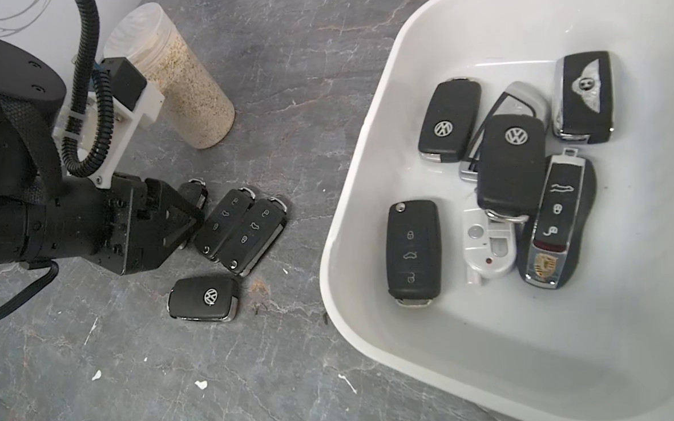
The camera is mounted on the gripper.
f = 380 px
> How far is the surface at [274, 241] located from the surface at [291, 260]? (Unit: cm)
2.5 cm
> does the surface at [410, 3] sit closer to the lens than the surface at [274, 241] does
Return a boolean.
false
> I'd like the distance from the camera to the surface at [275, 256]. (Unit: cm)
31.2 cm
